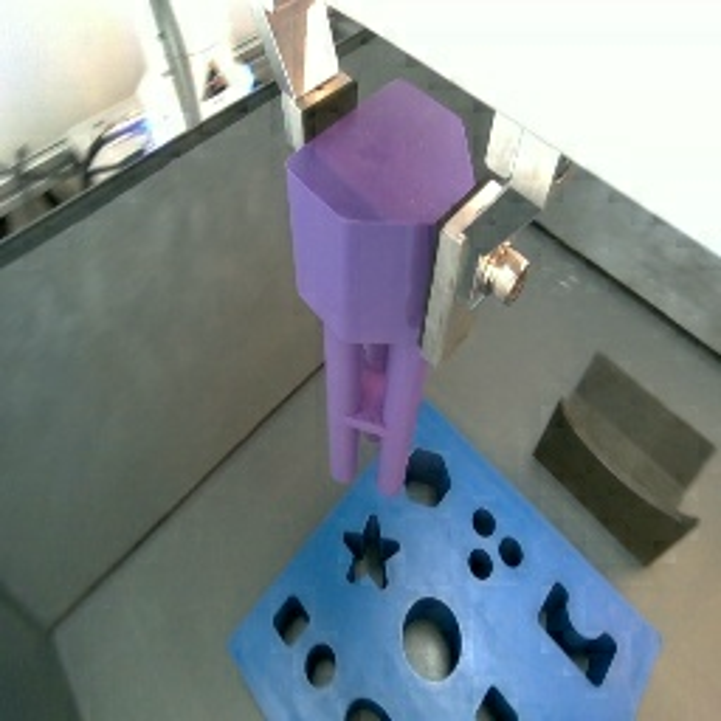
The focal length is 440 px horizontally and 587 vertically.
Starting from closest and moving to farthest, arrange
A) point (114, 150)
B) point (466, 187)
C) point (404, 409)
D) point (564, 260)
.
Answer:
point (466, 187) < point (404, 409) < point (564, 260) < point (114, 150)

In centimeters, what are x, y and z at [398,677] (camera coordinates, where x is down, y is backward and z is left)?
(16.8, -31.3, -3.3)

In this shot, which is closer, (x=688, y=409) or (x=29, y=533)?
(x=29, y=533)

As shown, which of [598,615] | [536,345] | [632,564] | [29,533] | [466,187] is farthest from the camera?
[536,345]

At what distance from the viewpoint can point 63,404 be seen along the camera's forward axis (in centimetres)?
37.3

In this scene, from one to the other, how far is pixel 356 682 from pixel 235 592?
0.13 m

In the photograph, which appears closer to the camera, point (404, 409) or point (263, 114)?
point (404, 409)

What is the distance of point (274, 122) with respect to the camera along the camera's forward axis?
45.5 cm

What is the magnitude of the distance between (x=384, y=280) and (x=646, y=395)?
1.353ft

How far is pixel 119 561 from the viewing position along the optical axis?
401 mm

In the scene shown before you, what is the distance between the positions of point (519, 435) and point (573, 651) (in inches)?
6.29

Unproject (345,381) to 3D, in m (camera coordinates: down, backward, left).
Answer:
(0.006, -0.189, 0.003)

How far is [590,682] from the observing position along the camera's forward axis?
12.16 inches

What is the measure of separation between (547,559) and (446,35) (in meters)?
0.34

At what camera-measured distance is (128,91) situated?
0.80 meters

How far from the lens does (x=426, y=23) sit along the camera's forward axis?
8.6 cm

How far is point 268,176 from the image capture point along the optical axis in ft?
1.49

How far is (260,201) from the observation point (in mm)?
451

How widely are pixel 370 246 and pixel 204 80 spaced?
52.6 cm

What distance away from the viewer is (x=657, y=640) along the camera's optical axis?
0.32m

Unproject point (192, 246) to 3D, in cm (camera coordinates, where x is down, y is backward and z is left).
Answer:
(-8.4, -42.0, 15.2)

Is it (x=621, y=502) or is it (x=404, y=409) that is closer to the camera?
(x=404, y=409)

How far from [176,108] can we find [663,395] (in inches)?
24.64
